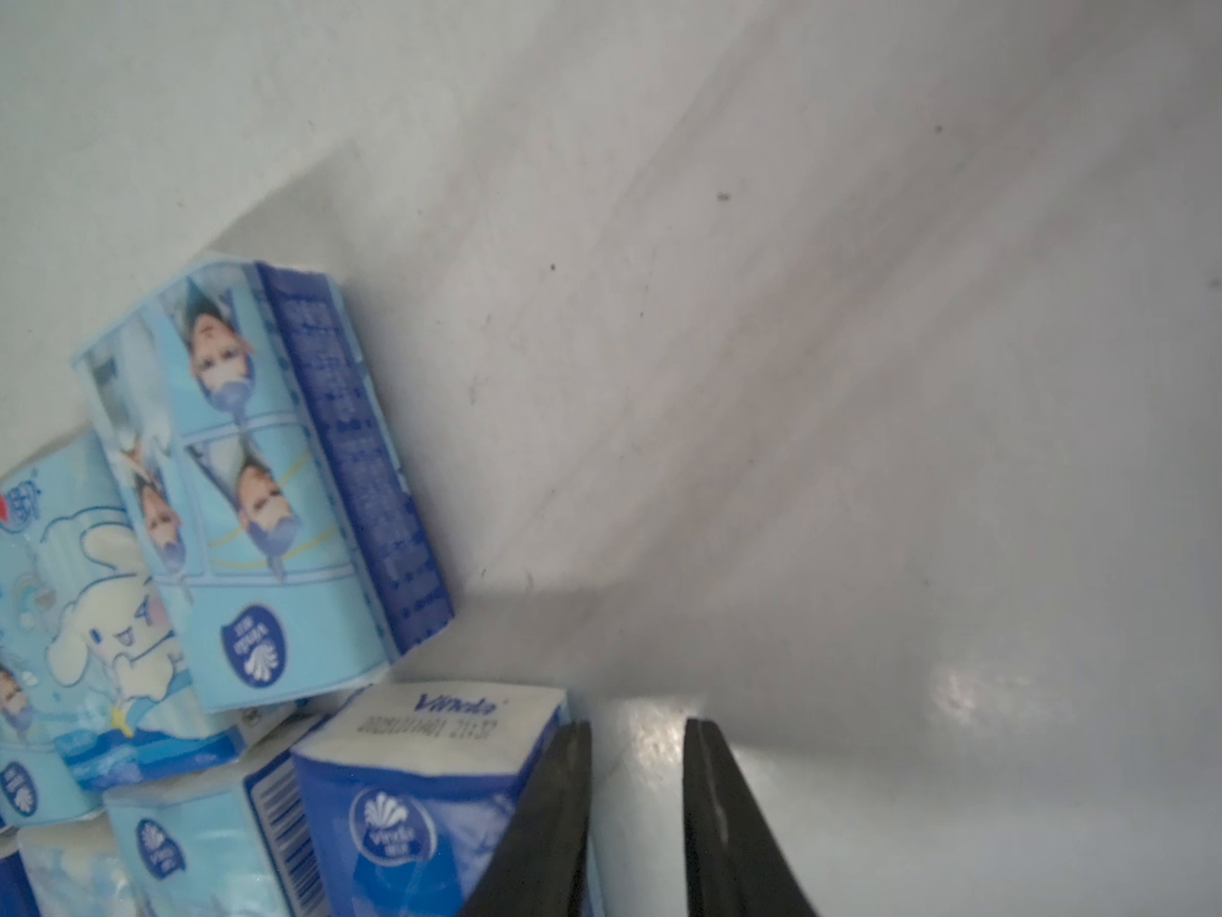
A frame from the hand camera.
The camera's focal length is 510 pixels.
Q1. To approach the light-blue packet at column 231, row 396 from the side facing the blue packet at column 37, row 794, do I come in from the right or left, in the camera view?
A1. left

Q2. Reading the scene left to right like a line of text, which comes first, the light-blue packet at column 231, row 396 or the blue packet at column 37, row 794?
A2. the blue packet

